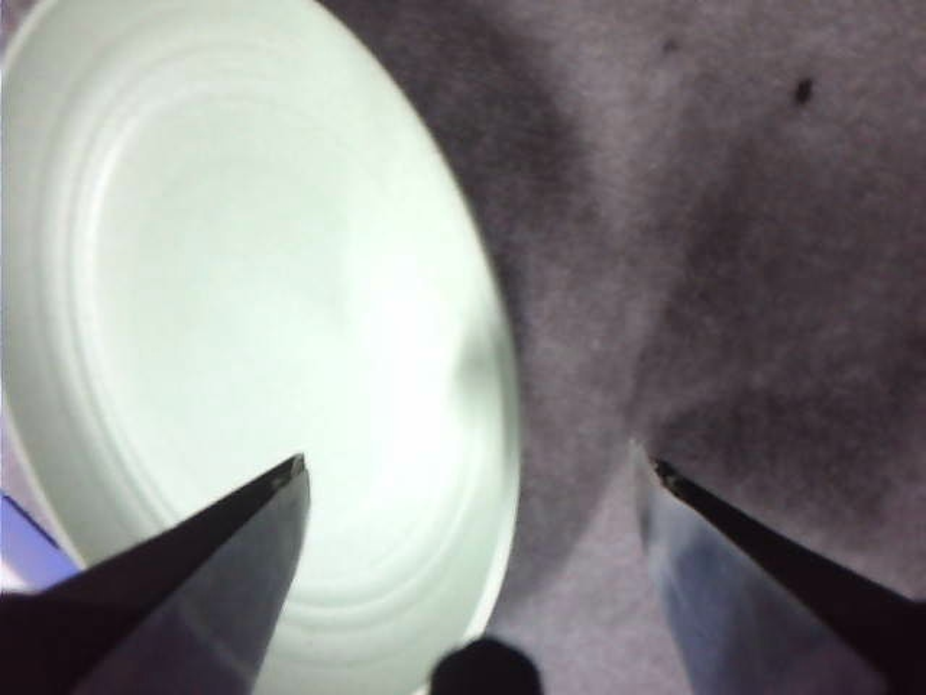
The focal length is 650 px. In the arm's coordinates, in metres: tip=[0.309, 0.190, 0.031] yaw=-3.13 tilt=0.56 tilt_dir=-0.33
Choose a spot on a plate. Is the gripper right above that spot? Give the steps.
Plate: pixel (249, 281)
Where the gripper would land: (490, 461)
Gap right in the picture ≈ -0.076 m
Gap up in the picture ≈ 0.034 m
Picture right, in the arm's axes = (cos(yaw), sin(yaw)) = (cos(-3.13), sin(-3.13)) = (-1.000, -0.012)
Picture up, in the arm's axes = (-sin(yaw), cos(yaw)) = (0.012, -1.000)
Move = gap right * picture right + gap up * picture up = -0.076 * (-1.000, -0.012) + 0.034 * (0.012, -1.000) = (0.076, -0.033) m
Goal = tip + move = (0.309, 0.190) + (0.076, -0.033) = (0.385, 0.157) m
Length of the move = sqrt(0.076^2 + (-0.033)^2) = 0.083 m
Lined up (within 0.02 m)? 0.083 >= 0.02, so no
